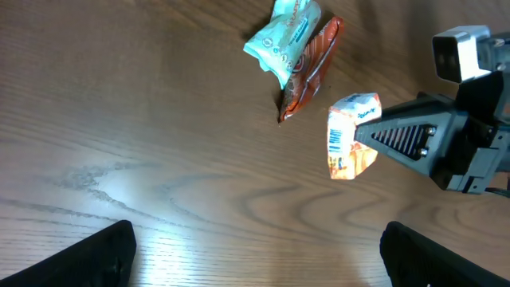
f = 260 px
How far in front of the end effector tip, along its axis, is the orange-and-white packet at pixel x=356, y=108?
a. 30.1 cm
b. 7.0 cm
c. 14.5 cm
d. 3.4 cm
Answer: c
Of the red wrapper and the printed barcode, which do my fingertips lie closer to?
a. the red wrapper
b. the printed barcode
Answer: b
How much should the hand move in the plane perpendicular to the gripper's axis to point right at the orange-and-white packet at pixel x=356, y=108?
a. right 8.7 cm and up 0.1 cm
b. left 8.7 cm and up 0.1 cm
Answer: a
